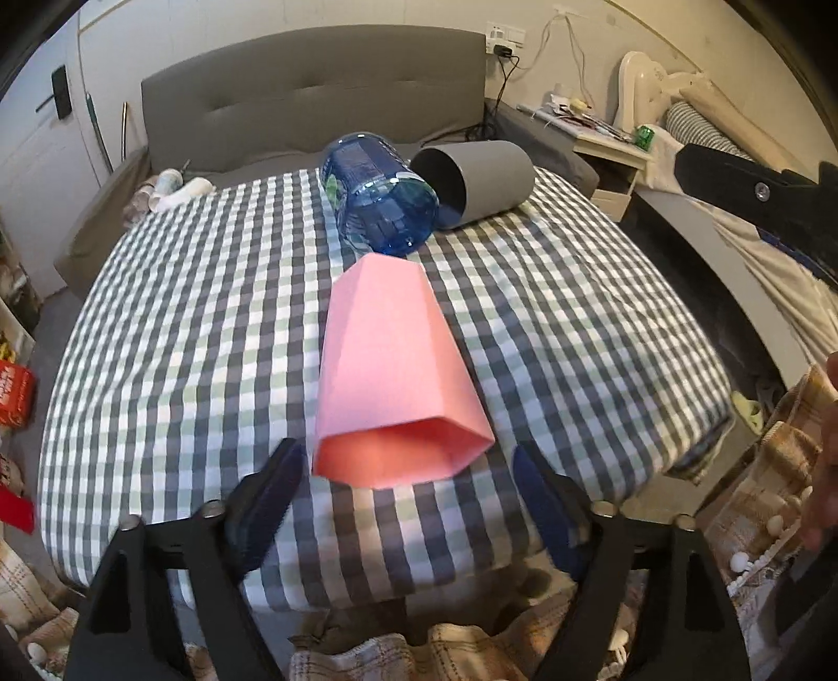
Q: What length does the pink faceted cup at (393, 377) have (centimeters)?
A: I'd say 10 cm.
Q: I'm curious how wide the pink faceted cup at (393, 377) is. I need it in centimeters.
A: 6 cm
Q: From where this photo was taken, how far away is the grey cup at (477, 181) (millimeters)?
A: I'd estimate 213 mm.
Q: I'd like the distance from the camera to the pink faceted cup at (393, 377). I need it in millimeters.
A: 107 mm.
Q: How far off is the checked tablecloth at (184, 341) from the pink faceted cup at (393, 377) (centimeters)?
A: Estimated: 16 cm.
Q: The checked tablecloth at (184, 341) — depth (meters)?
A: Maybe 0.18 m.
